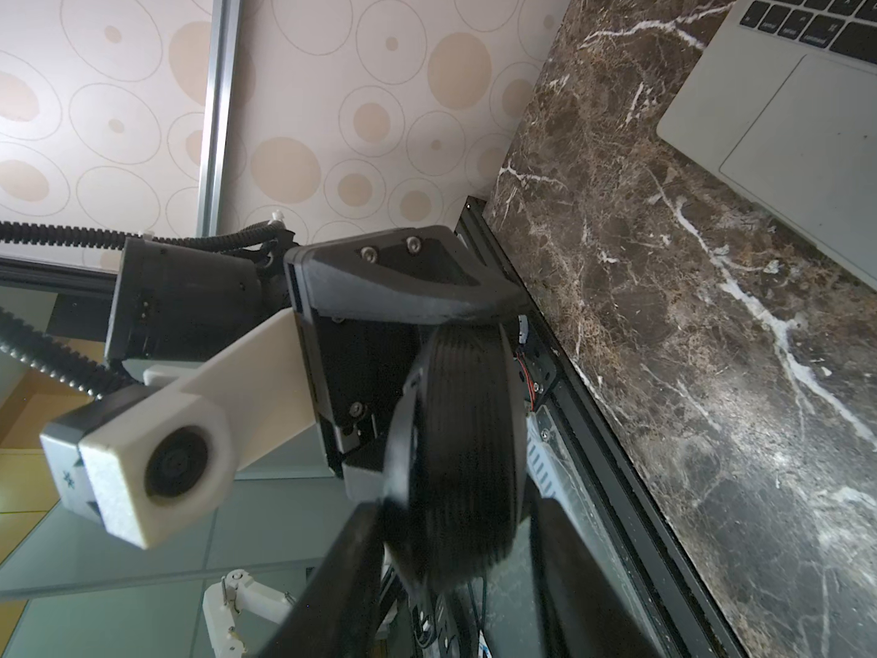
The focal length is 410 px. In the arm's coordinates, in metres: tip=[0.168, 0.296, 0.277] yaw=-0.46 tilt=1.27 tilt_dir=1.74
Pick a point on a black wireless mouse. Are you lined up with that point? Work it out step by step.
Black wireless mouse: at (462, 432)
Going straight down, the gripper lands at: (495, 521)
Offset right in the image ≈ -0.002 m
Offset up in the image ≈ 0.019 m
Image right, in the arm's axes = (cos(yaw), sin(yaw)) = (cos(-0.46), sin(-0.46)) = (0.896, -0.444)
Image up, in the arm's axes = (-sin(yaw), cos(yaw)) = (0.444, 0.896)
Move = offset right × image right + offset up × image up = -0.002 × (0.896, -0.444) + 0.019 × (0.444, 0.896) = (0.007, 0.018) m
Target = tip + move = (0.168, 0.296) + (0.007, 0.018) = (0.175, 0.314) m
Length of the move = √(0.007² + 0.018²) = 0.019 m
Lined up (within 0.02 m)? 0.019 < 0.02, so yes
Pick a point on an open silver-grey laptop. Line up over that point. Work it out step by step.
Open silver-grey laptop: at (860, 162)
Going straight down, the gripper lands at: (495, 521)
Offset right in the image ≈ 0.032 m
Offset up in the image ≈ 0.174 m
Image right, in the arm's axes = (cos(yaw), sin(yaw)) = (cos(-0.46), sin(-0.46)) = (0.896, -0.444)
Image up, in the arm's axes = (-sin(yaw), cos(yaw)) = (0.444, 0.896)
Move = offset right × image right + offset up × image up = 0.032 × (0.896, -0.444) + 0.174 × (0.444, 0.896) = (0.106, 0.142) m
Target = tip + move = (0.168, 0.296) + (0.106, 0.142) = (0.274, 0.438) m
Length of the move = √(0.106² + 0.142²) = 0.177 m
Lined up to begin with (within 0.02 m)? 0.177 ≥ 0.02, so no
